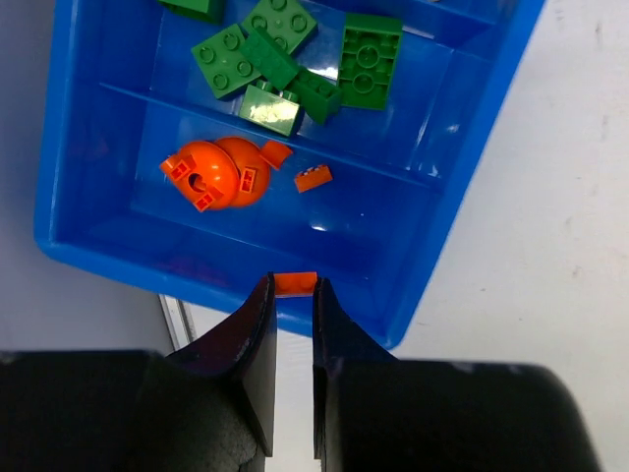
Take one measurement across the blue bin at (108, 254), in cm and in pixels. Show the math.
Real span: about 20.1 cm
Edge pixels: (43, 132), (471, 175)
Span in pixels = sqrt((471 - 43)^2 + (175 - 132)^2) = 430 px
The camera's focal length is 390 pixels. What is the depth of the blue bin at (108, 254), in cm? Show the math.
Distance = focal length * real span / span in pixels = 390 * 20.1 / 430 = 18.2 cm
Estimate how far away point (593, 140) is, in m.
0.252
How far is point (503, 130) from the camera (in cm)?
25.3
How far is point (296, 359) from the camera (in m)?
0.308
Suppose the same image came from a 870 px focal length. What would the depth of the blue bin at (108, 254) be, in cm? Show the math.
Distance = focal length * real span / span in pixels = 870 * 20.1 / 430 = 40.7 cm
